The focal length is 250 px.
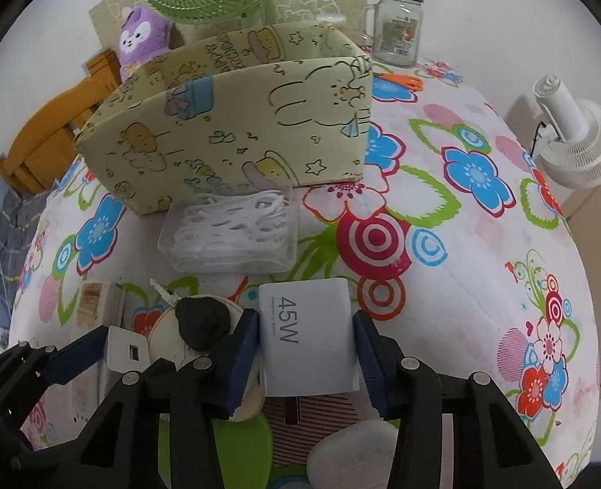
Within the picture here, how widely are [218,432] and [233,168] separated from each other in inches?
6.26

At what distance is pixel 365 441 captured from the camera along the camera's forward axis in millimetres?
87

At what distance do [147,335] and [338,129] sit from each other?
180mm

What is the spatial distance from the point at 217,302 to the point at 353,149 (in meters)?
0.123

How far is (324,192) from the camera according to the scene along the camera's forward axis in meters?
0.180

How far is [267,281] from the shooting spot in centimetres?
15.0

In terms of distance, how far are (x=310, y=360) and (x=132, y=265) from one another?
157mm

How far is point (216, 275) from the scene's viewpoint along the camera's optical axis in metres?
0.155

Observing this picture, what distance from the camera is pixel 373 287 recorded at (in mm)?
141

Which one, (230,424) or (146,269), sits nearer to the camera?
(230,424)

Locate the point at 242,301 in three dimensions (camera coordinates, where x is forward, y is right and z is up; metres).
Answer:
(0.145, -0.035, -0.034)

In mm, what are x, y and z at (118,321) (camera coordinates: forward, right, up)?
(141, -135, -55)

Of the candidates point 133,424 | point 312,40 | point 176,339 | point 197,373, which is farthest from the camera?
point 312,40

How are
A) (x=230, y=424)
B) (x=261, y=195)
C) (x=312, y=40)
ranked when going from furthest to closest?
(x=312, y=40) → (x=261, y=195) → (x=230, y=424)

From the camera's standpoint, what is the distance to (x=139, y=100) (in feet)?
0.554

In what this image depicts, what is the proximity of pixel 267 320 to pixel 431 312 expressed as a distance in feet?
0.314

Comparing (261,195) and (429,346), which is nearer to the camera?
(429,346)

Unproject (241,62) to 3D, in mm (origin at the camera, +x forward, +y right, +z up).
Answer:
(201, -62, 188)

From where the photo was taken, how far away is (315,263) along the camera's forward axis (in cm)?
15.3

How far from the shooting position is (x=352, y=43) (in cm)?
11.5

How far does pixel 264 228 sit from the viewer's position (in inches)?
5.85

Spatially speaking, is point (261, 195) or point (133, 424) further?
point (261, 195)

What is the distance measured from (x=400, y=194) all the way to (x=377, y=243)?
0.048 m
